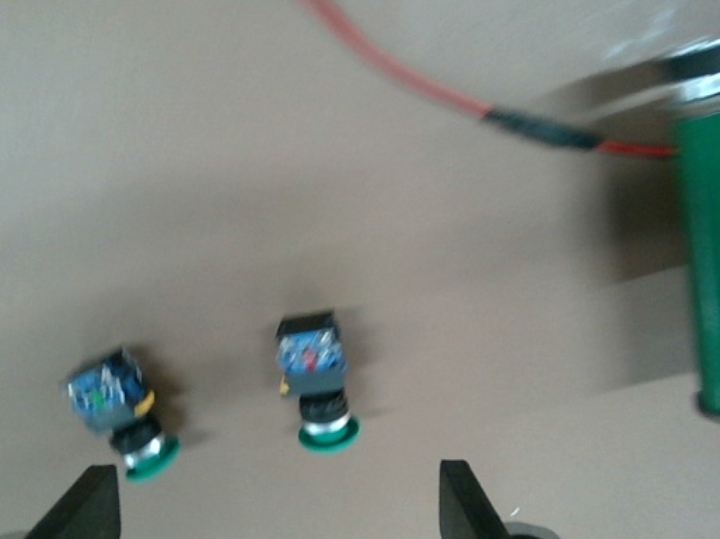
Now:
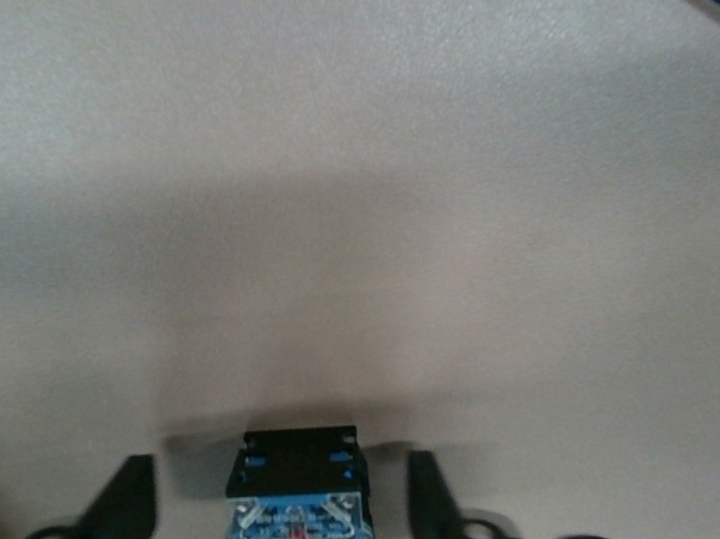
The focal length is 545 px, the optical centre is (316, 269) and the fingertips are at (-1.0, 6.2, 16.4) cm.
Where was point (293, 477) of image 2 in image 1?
[304, 328]
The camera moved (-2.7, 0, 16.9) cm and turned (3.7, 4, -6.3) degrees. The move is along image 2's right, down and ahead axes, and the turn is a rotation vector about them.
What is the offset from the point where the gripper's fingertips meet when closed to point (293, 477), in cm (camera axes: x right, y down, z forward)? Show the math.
Same point in image 1: (304, 328)
Lens distortion: small
Corrected for the turn = (304, 328) rotated by (-3.7, -4, 6.3) degrees = (257, 360)
Disparity in y = 360 - 477 = -117 px
Pixels from centre = 360 - 269 = 91 px
Depth = (focal length · move down - pixels from centre · move ahead) / disparity = (545 · 0 - 91 · 16.9) / (-117) = (0 - 1537.9) / (-117) = -1537.9 / (-117) = 13.1 cm
Right of the camera = (x - centre x) · depth / focal length = (293 - 316) · 13.1 / 545 = -0.6 cm
Down from the camera = (y - centre y) · depth / focal length = (477 - 269) · 13.1 / 545 = 5.0 cm
From the fingertips = (right, down, depth) - fingertips = (-0.6, 5.0, 13.1) - (-1.0, 6.2, 16.4) = (0.4, -1.2, -3.3) cm
Between the fingers? maybe
